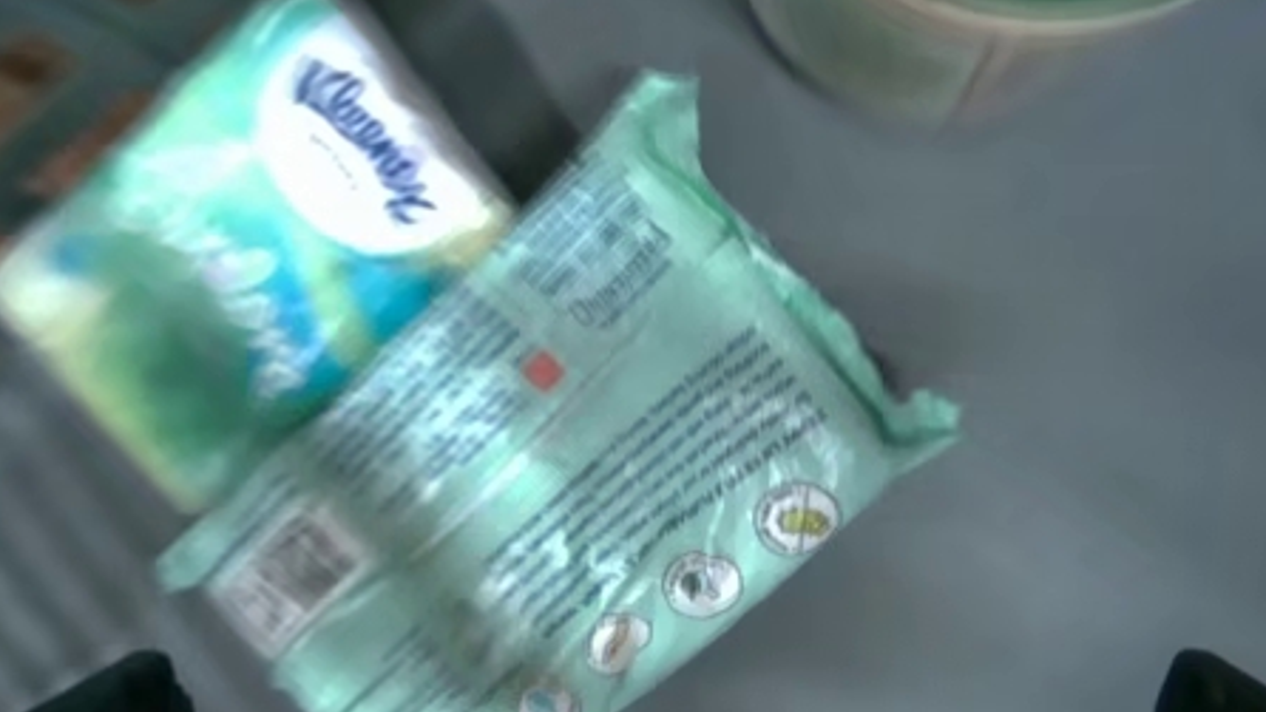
Question: Does the teal packet at (290, 208) fit in 0.025 metres of space side to side? Reply YES or NO.
Answer: NO

Question: what depth is the teal packet at (290, 208) at
(Unit: meters) Tell me briefly.
Answer: The depth at the teal packet at (290, 208) is 0.14 metres.

Question: How long is the teal packet at (290, 208) at its longest point? (Unit: meters) Answer in a sentence.
Answer: The longest visible dimension of the teal packet at (290, 208) is 0.08 metres.

